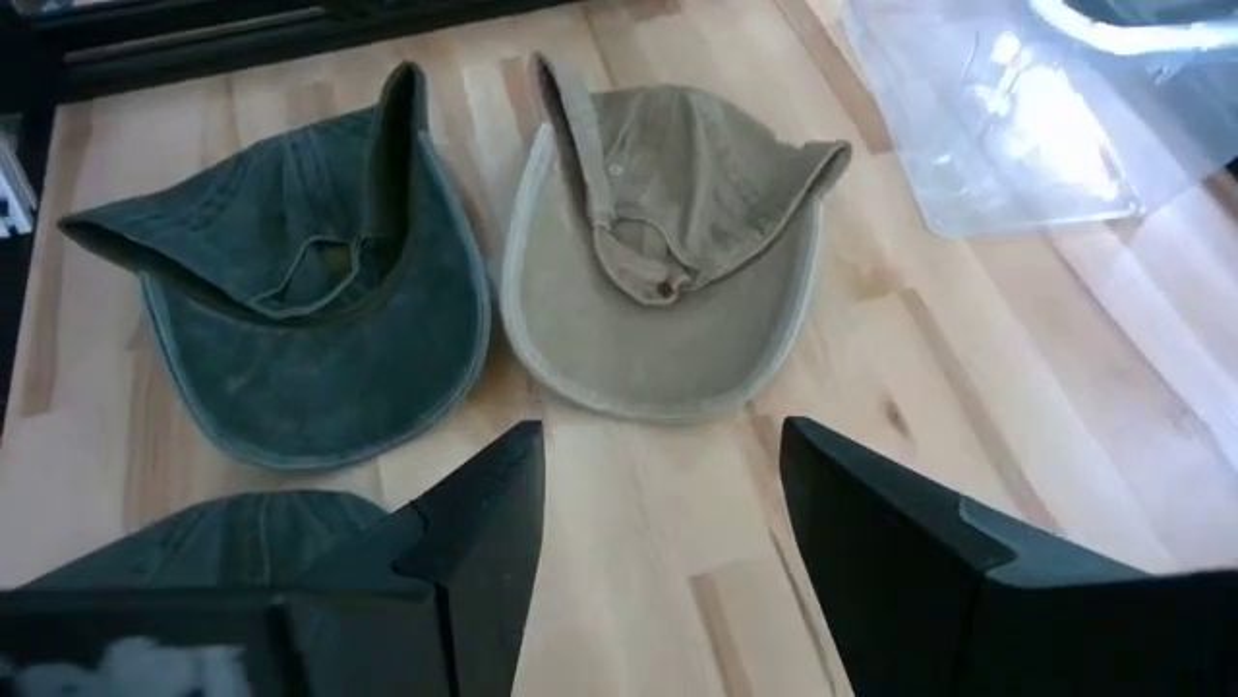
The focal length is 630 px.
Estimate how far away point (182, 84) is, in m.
0.444
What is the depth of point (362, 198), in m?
0.368
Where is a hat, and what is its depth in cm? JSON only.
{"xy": [660, 254], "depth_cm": 37.0}
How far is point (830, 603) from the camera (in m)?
0.090
